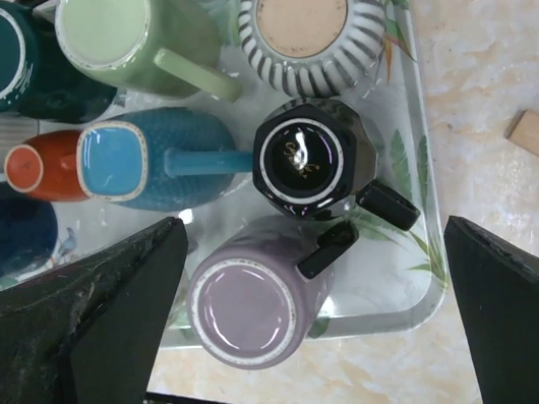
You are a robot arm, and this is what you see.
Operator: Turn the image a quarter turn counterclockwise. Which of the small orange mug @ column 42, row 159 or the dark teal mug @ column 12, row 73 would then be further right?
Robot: The small orange mug.
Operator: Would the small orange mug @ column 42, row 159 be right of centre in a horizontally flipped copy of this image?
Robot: Yes.
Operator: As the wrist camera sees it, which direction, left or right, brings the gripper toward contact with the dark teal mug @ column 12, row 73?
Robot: Left.
